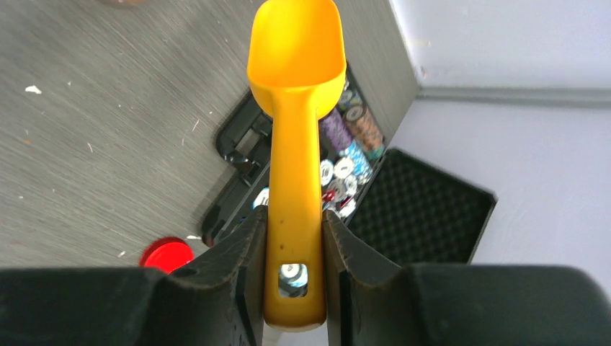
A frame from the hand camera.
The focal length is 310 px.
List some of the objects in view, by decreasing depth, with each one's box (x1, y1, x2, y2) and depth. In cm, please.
black plastic toolbox: [202, 93, 496, 265]; 55.9 cm
red round lid: [139, 236, 195, 273]; 37.7 cm

